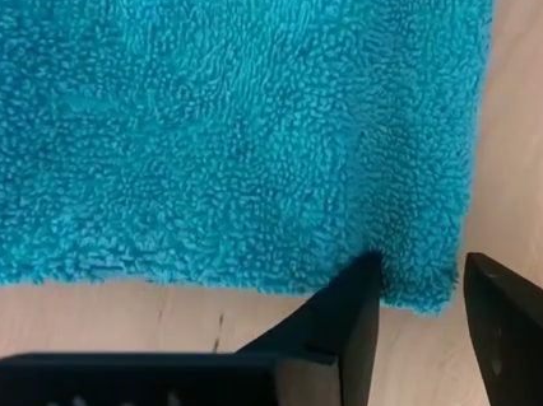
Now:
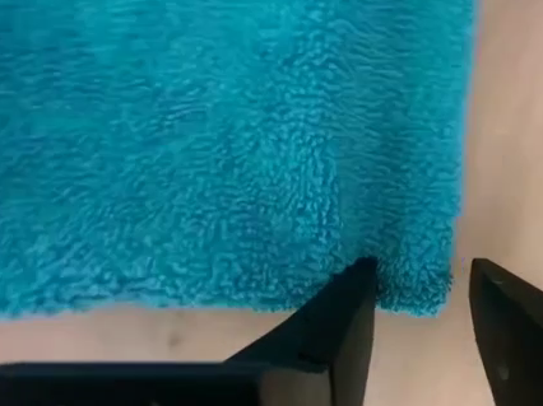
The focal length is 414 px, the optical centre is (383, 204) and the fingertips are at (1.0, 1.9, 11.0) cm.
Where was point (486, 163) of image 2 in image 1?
[514, 167]
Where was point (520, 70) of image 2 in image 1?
out of view
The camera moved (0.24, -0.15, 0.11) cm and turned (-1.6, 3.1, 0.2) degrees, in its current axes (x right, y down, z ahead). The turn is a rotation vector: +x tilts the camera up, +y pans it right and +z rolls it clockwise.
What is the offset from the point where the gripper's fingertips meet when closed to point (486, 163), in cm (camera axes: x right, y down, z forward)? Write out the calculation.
Same point in image 1: (514, 167)
Lens distortion: small
With the camera's turn undone = (514, 167) rotated by (1.6, -3.1, -0.2) degrees = (490, 156)
Shift in y = 156 − 163 = -7 px, too small to triangulate
Depth ≈ 11.3 cm
Right of the camera = (x − centre x) × depth / focal length = (486 − 383) × 11.3 / 414 = 2.8 cm
Down from the camera = (y − centre y) × depth / focal length = (163 − 204) × 11.3 / 414 = -1.1 cm
Offset = (right, down, depth) − fingertips = (2.8, -1.1, 11.3) − (1.0, 1.9, 11.0) = (1.8, -3.0, 0.3) cm
If I closed now, would that point be between the fingertips? no
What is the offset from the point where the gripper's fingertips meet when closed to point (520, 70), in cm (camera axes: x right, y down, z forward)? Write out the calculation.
Same point in image 1: out of view, so can't triangulate
Depth ≈ 11.1 cm
Right of the camera = (x − centre x) × depth / focal length = (520 − 383) × 11.1 / 414 = 3.7 cm
Down from the camera = (y − centre y) × depth / focal length = (70 − 204) × 11.1 / 414 = -3.6 cm
Offset = (right, down, depth) − fingertips = (3.7, -3.6, 11.1) − (1.0, 1.9, 11.0) = (2.7, -5.5, 0.1) cm
If I closed now, would that point be between the fingertips? no
